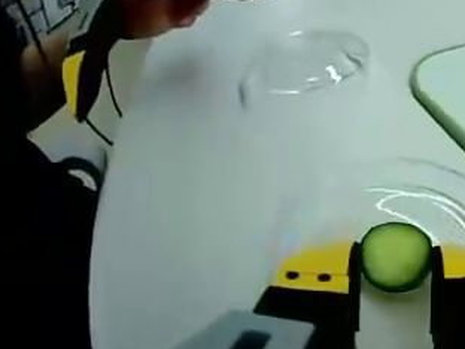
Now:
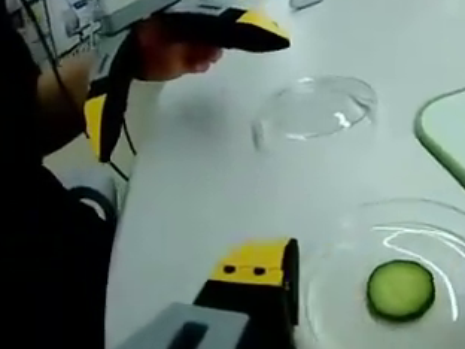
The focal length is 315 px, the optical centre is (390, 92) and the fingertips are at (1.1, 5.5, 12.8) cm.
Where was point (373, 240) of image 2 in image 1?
[366, 203]
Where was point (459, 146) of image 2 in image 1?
[456, 103]
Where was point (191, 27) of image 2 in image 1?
out of view
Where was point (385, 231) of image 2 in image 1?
[379, 194]
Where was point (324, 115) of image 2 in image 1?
[315, 69]
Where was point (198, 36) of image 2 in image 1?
out of view
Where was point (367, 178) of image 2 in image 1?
[360, 136]
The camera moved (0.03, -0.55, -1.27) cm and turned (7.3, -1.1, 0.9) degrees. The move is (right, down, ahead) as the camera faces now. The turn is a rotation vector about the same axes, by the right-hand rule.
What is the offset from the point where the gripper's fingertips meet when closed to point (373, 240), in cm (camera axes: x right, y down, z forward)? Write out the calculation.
Same point in image 1: (366, 203)
Lens distortion: too large to triangulate
Depth by eye ≈ 15.9 cm
Right of the camera ≈ -0.9 cm
Down from the camera ≈ 8.1 cm
From the fingertips = (right, down, depth) - fingertips = (-0.9, 8.1, 15.9) - (1.1, 5.5, 12.8) = (-2.0, 2.6, 3.1) cm
Is that point where the fingertips would close? no
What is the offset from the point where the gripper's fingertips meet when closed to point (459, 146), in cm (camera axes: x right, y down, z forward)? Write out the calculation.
Same point in image 1: (456, 103)
Lens distortion: small
Corrected for the turn = (456, 103) rotated by (-7.3, 1.1, -0.9) degrees = (464, 143)
Parallax in x = 464 - 459 = 5 px, too small to triangulate
Depth by eye ≈ 21.9 cm
Right of the camera ≈ 5.0 cm
Down from the camera ≈ 3.9 cm
From the fingertips = (right, down, depth) - fingertips = (5.0, 3.9, 21.9) - (1.1, 5.5, 12.8) = (3.9, -1.6, 9.1) cm
Is that point where the fingertips would close? no
